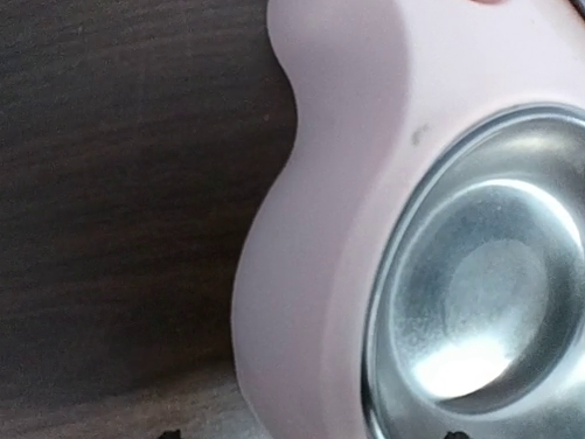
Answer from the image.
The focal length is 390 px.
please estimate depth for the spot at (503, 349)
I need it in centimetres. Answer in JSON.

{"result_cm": 11.8}

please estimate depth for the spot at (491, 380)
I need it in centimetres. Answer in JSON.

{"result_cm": 11.7}

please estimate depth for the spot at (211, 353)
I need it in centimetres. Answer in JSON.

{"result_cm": 11.4}

